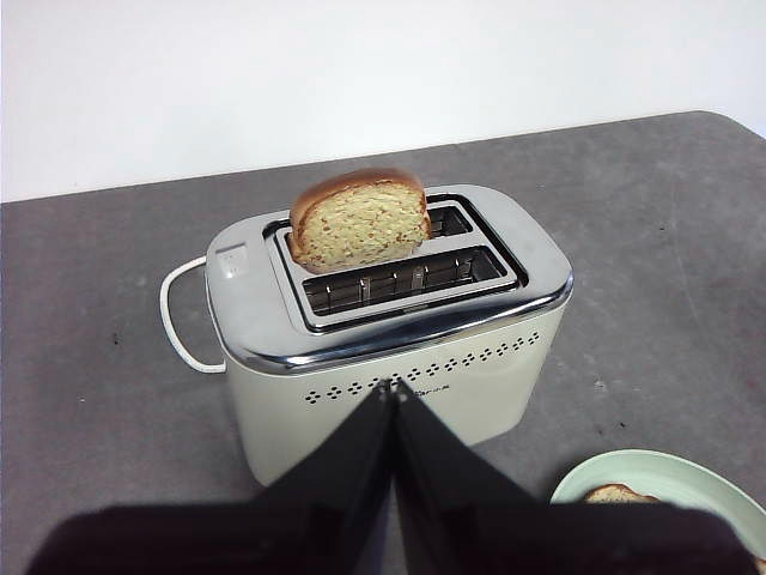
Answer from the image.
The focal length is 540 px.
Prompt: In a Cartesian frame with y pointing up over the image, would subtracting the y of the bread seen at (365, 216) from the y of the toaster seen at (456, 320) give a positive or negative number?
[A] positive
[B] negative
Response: [B]

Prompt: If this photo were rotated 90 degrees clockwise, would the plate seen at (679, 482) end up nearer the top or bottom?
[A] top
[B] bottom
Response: [B]

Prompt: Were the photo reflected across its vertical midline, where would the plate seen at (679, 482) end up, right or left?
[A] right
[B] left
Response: [B]

